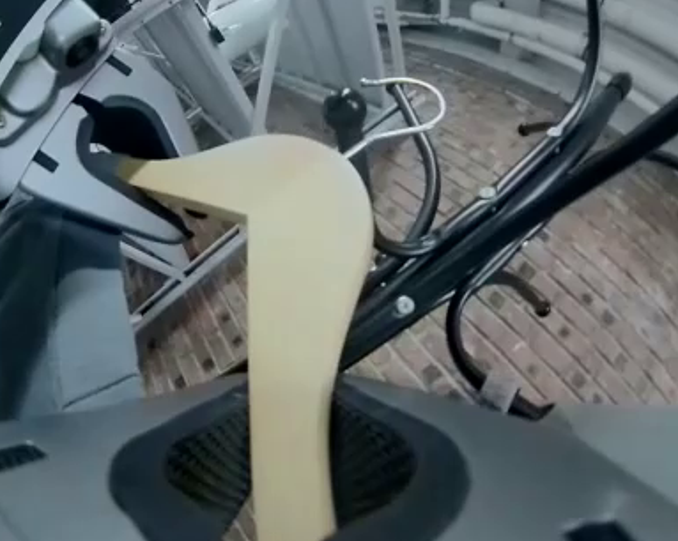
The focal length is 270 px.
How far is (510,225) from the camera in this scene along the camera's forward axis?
0.490 ft

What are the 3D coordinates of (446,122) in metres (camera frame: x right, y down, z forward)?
(0.404, -0.517, 0.858)

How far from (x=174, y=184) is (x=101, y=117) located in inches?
2.64

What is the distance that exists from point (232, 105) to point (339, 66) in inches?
19.72

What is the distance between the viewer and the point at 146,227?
0.120 m

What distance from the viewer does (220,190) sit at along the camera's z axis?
0.102m

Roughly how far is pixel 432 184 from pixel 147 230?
0.210 meters

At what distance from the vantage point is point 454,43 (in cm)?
104.0

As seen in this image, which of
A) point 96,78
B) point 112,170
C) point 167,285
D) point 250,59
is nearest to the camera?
point 96,78

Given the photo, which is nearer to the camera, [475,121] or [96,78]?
[96,78]

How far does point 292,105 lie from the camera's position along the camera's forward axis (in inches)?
42.85

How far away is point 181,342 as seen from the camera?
0.745 meters

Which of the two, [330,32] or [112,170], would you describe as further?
[330,32]

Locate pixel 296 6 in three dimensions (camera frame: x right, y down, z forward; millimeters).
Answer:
(-111, -878, 633)

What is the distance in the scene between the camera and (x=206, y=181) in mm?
104

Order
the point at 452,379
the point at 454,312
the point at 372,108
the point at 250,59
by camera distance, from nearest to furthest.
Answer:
the point at 454,312
the point at 452,379
the point at 372,108
the point at 250,59

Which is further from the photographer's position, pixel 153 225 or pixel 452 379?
pixel 452 379

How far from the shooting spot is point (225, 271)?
31.90 inches

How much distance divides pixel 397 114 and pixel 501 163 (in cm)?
37.2

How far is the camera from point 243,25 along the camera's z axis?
0.479 metres

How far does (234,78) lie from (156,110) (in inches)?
18.82

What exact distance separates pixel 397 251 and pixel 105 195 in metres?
0.169

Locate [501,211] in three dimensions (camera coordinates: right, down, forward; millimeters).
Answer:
(106, -36, 161)
